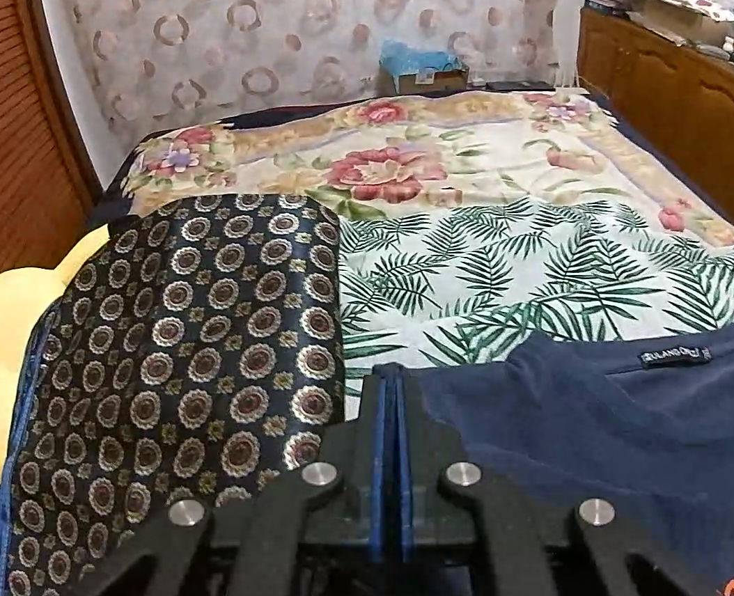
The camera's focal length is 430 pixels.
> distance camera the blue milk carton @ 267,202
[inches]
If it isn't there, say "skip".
skip
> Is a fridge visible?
No
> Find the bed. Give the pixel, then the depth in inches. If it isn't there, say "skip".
466,275, 22.1 inches
